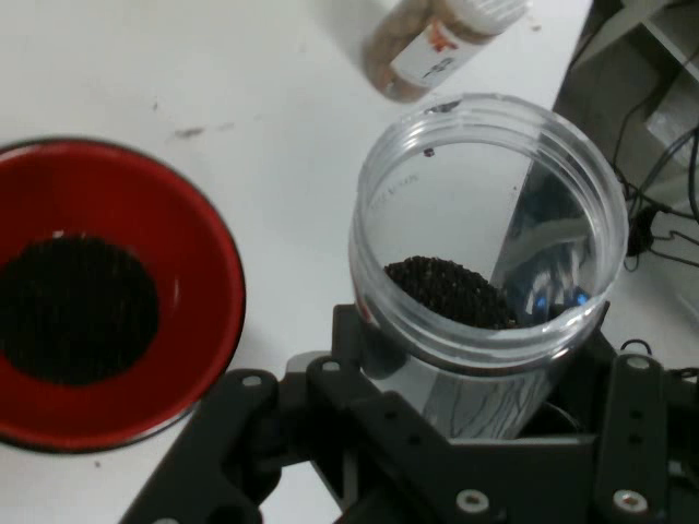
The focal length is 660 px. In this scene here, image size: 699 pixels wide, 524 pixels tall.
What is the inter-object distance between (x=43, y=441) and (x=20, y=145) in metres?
0.138

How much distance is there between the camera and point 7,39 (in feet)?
1.265

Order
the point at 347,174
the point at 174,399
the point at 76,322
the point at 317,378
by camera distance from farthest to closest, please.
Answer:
the point at 347,174, the point at 76,322, the point at 174,399, the point at 317,378

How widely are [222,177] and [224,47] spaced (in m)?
0.094

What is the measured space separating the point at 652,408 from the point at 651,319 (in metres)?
1.461

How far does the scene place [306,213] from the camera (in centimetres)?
44.9

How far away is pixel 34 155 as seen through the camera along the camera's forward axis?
1.045 feet

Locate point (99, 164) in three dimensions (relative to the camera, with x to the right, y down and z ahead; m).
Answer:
(-0.127, -0.050, 0.338)

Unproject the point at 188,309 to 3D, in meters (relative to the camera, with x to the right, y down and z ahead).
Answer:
(-0.091, 0.027, 0.374)

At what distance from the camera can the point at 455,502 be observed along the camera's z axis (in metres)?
0.094

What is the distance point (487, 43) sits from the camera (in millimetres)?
439

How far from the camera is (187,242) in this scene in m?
0.367

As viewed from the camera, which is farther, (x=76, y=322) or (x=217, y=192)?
(x=217, y=192)

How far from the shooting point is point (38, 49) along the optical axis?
1.289 ft

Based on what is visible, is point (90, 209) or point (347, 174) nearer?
point (90, 209)

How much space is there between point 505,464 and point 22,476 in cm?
31.4

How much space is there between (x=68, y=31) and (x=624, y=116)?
1318 mm

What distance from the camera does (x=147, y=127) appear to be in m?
0.412

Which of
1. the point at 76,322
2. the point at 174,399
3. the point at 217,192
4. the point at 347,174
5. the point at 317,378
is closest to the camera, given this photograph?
the point at 317,378

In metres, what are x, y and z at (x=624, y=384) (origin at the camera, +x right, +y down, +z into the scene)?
(0.055, 0.025, 0.133)

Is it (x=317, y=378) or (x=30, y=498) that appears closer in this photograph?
(x=317, y=378)

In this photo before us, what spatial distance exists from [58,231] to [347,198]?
19.1cm

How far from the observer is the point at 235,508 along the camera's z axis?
102 mm
